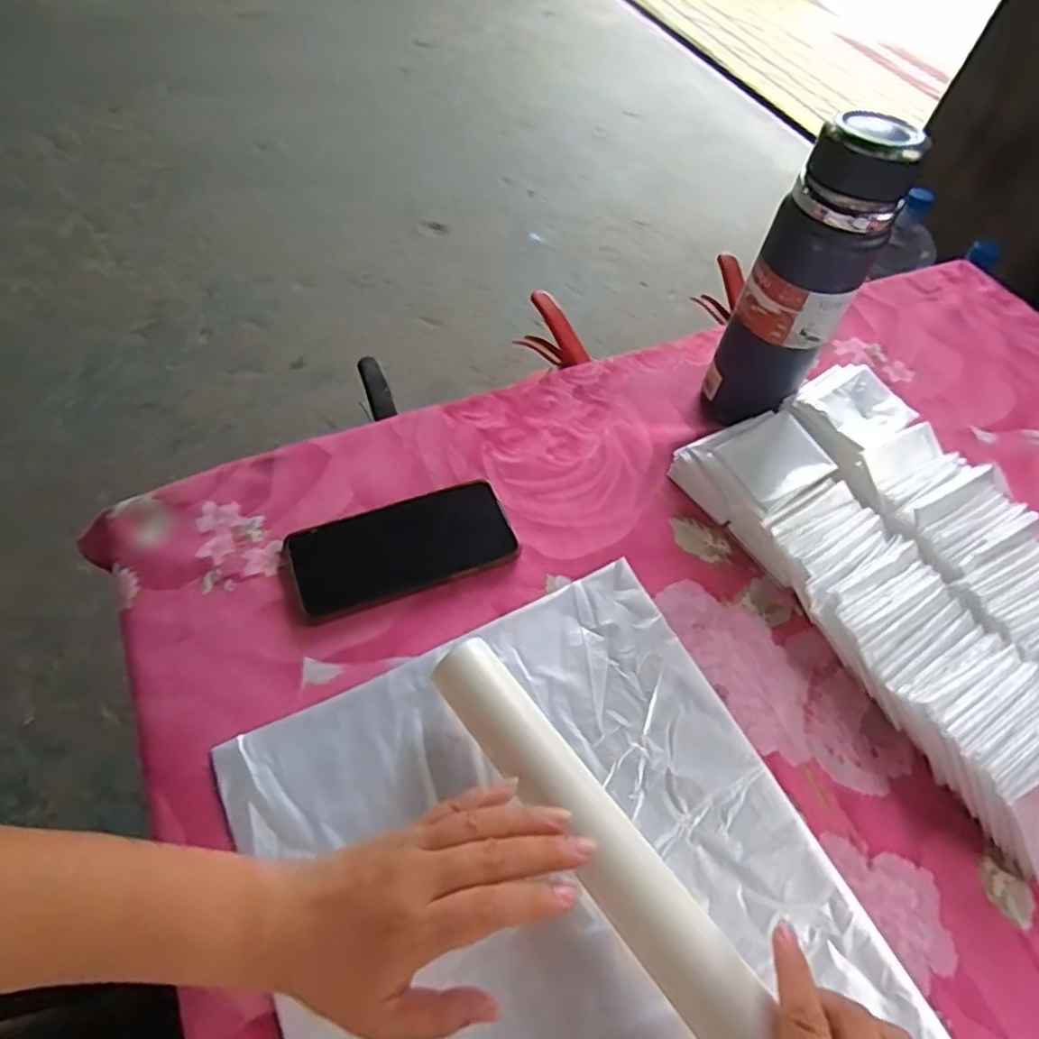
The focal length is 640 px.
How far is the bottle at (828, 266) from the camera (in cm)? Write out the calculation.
Opposite edges: (887, 114), (732, 425)
Actual span across the line of sight ≈ 26.7 cm
Span in the image = √((887 − 732)² + (425 − 114)²) = 347 px
Distance = focal length × actual span / span in the image = 640 × 26.7 / 347 = 49.2 cm
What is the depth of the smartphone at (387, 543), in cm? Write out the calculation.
Opposite edges: (292, 585), (508, 520)
Actual span across the line of sight ≈ 16.7 cm
Span in the image = √((508 − 292)² + (585 − 520)²) = 226 px
Distance = focal length × actual span / span in the image = 640 × 16.7 / 226 = 47.3 cm
